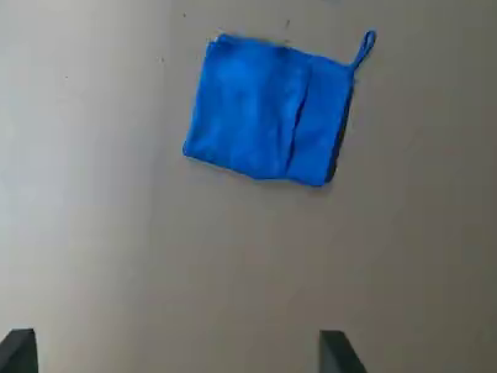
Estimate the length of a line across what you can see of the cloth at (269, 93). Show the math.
Real size ~ 17.0 cm
Endpoints: (201, 77), (347, 112)
Size in pixels = sqrt((347 - 201)**2 + (112 - 77)**2) = 150 px
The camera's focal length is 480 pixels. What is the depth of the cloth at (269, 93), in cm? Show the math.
Distance = focal length * real size / size in pixels = 480 * 17.0 / 150 = 54.4 cm
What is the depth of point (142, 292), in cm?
59.1
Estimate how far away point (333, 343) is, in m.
0.13
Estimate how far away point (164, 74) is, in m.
0.55
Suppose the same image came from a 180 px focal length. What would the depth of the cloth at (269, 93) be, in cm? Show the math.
Distance = focal length * real size / size in pixels = 180 * 17.0 / 150 = 20.4 cm
